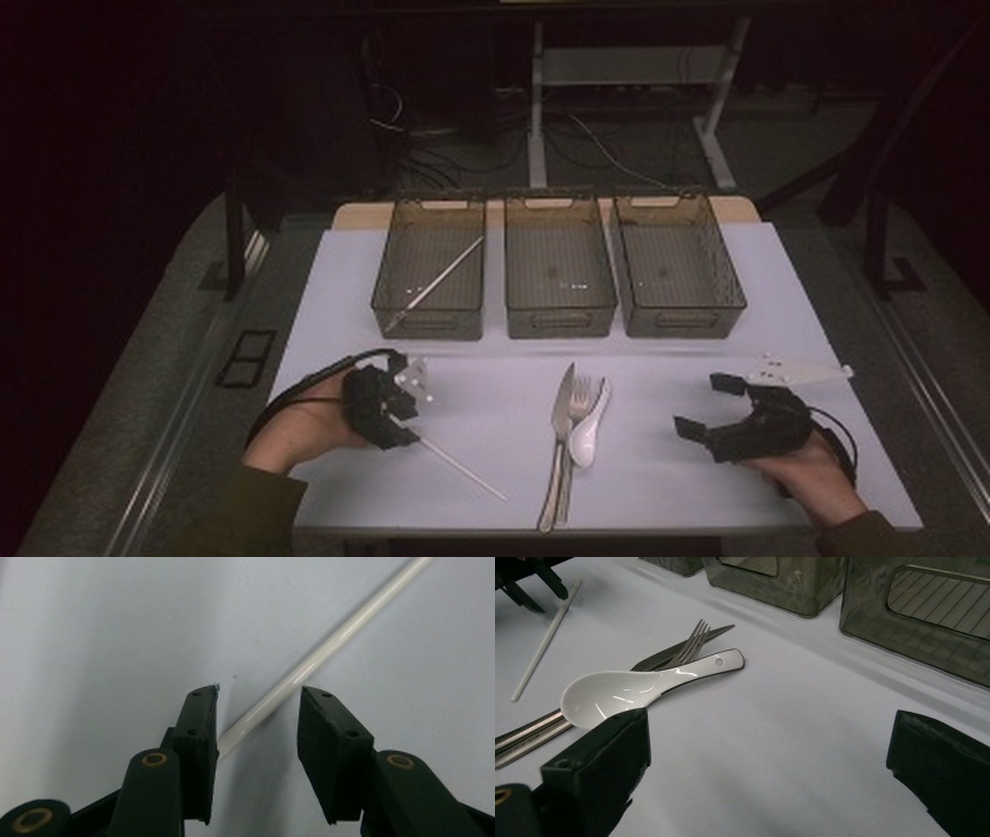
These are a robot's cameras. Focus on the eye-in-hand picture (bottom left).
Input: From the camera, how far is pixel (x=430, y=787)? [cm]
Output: Depth: 6.2 centimetres.
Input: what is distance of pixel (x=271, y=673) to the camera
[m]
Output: 0.125 metres, roughly.
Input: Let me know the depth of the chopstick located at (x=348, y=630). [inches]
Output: I'd estimate 4.9 inches.
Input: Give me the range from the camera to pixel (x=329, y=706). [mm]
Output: Depth: 87 millimetres.
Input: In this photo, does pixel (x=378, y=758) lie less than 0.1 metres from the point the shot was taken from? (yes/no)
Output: Yes.
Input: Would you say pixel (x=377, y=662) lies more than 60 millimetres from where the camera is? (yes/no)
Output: Yes.
